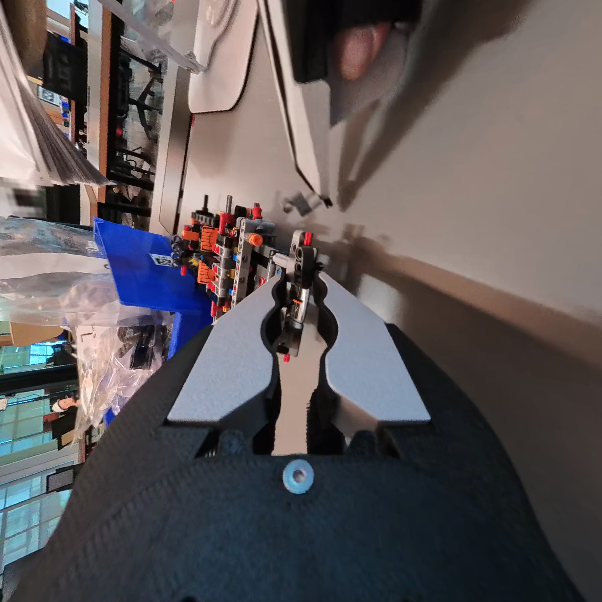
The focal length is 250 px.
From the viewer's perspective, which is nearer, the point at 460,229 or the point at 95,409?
the point at 460,229

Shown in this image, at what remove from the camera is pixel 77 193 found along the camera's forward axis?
8.111 ft

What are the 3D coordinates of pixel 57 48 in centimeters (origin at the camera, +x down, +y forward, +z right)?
(-234.0, 234.0, -225.5)

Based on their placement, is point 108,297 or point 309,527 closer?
point 309,527

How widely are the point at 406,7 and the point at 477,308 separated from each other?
5.03 inches

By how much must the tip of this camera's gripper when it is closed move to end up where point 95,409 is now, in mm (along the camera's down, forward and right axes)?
(153, 168, -260)

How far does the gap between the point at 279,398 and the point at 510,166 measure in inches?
7.78

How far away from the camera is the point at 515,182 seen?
11.1cm

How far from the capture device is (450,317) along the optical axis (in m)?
0.130

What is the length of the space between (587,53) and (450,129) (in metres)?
0.046

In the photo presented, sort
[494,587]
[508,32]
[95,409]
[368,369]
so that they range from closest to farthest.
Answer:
[494,587], [368,369], [508,32], [95,409]

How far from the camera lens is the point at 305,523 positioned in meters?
0.043

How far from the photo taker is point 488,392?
0.119 meters

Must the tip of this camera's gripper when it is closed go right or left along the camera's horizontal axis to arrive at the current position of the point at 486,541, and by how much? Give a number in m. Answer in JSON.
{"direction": "right", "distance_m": 0.030}

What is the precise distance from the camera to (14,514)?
4784 mm

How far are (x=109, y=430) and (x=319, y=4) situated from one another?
15.1 cm

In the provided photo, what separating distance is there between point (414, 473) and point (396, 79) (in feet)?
0.534

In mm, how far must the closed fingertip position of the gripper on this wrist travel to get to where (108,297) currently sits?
246

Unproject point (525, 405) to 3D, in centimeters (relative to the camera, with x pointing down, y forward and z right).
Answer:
(4.5, 11.0, 9.7)

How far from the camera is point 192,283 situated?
347mm

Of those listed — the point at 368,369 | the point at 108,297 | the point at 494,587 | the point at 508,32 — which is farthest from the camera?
the point at 108,297

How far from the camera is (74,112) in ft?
9.096

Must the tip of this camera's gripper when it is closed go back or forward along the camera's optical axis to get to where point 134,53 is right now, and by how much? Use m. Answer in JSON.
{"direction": "forward", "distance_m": 2.834}

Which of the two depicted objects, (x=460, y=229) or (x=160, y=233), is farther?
(x=160, y=233)

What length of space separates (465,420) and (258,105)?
0.302 meters

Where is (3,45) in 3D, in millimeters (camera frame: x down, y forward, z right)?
(-187, 184, -217)

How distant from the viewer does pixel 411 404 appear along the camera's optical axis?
66 millimetres
